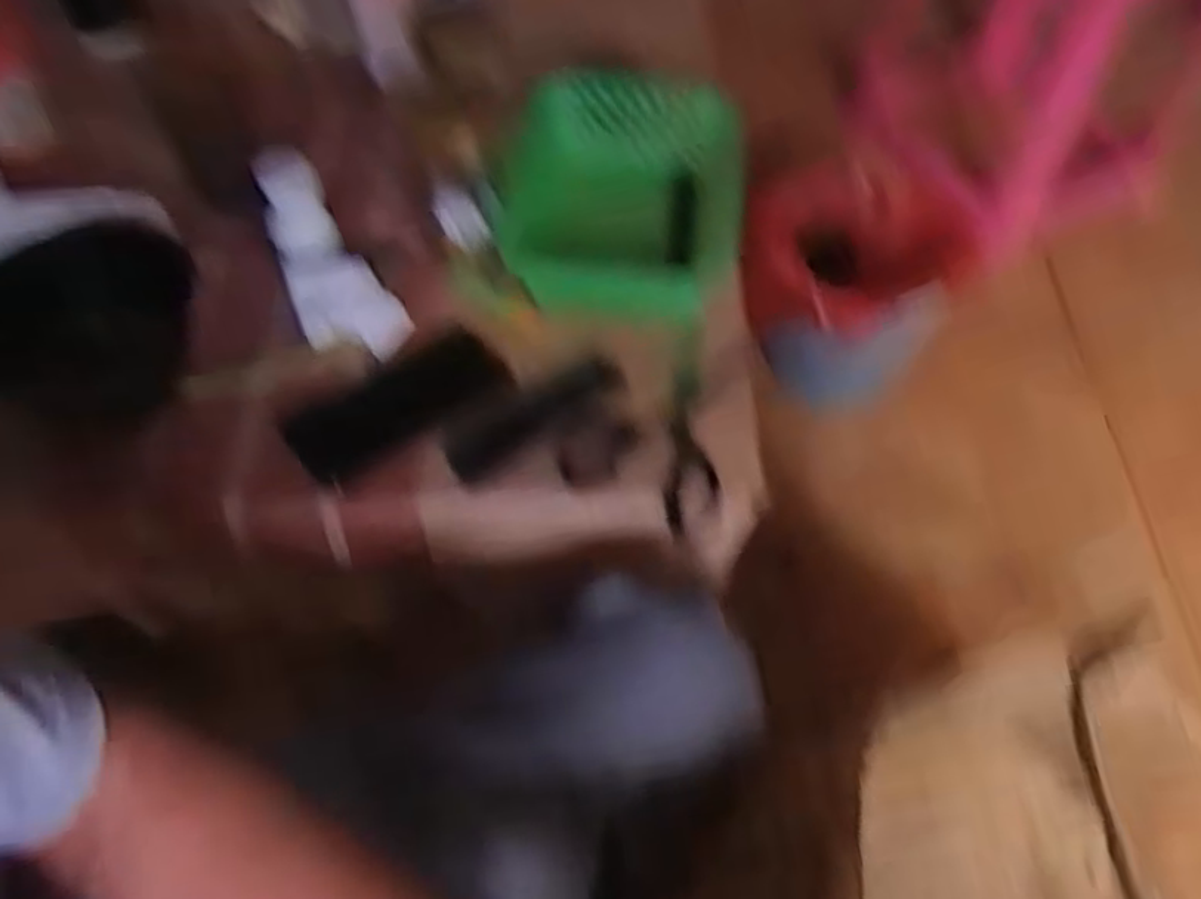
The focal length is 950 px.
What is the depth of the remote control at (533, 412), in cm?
70.3
